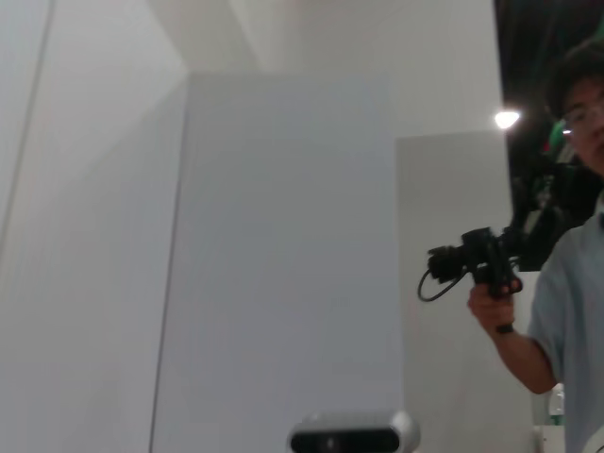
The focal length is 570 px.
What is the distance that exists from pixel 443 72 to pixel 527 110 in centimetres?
302.7

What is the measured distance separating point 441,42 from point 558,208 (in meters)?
1.023

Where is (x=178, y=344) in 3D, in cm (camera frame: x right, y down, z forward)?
(-18.3, 18.2, 90.3)

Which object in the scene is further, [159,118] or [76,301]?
[159,118]

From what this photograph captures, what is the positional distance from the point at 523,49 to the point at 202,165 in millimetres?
4020

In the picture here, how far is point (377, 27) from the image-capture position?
2.160 meters

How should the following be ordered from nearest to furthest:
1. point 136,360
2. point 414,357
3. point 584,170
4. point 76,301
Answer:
point 76,301, point 136,360, point 584,170, point 414,357

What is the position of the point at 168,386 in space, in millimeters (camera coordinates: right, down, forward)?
(-195, 242, 885)

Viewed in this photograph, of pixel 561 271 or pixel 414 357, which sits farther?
pixel 414 357

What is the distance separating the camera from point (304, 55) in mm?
2160

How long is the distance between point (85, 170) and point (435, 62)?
1.650m

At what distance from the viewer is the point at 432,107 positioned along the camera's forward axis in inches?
80.07

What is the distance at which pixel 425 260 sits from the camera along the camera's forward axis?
1879mm

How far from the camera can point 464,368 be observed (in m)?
1.769

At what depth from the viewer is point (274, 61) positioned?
72.41 inches

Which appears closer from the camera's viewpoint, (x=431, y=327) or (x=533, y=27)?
(x=431, y=327)

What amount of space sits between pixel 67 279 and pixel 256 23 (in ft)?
3.865

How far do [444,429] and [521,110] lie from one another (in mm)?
3694

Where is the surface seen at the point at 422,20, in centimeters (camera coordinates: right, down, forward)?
(47.0, -77.5, 215.0)

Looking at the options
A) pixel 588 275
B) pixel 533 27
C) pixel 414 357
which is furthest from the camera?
pixel 533 27

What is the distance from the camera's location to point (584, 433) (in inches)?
38.35

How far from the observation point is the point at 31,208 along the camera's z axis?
62.2 centimetres

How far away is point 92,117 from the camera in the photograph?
0.747 m
